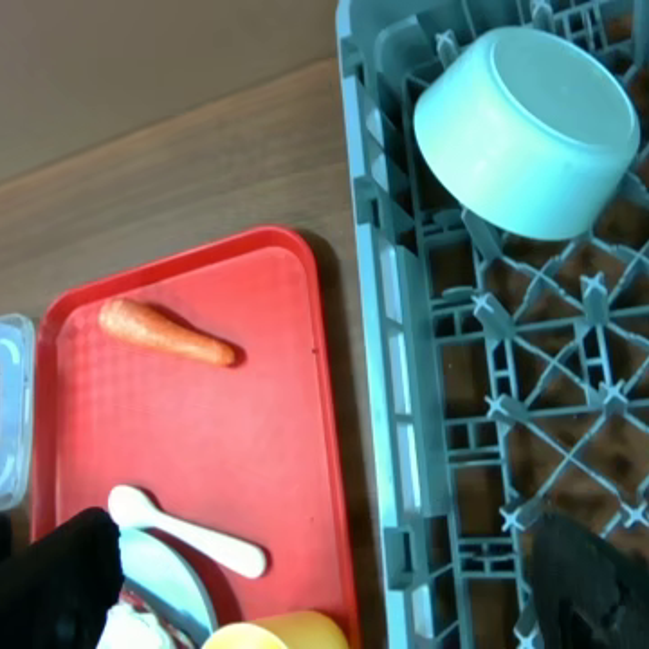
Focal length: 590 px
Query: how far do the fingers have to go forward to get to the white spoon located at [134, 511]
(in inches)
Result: 11.4in
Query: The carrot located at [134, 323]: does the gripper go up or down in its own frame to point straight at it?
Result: Down
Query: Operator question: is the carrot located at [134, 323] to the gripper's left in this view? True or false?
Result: True
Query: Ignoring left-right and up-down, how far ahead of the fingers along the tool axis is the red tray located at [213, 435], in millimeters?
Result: 307mm
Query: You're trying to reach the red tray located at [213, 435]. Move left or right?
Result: Left
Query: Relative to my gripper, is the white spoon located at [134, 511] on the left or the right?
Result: Left
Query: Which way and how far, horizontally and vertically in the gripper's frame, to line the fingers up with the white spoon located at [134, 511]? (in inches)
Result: Left 6.0in, down 10.2in
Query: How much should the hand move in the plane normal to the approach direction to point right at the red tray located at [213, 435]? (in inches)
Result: Left 3.4in, down 7.8in
